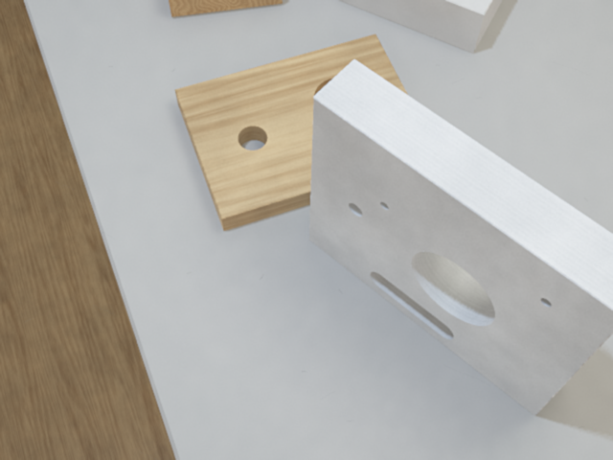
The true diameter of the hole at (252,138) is 18 millimeters.
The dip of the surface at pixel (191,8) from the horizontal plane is 90°.
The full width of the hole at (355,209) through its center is 9 millimeters.
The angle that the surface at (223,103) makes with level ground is 0°.
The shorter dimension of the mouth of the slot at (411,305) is 15 millimeters.
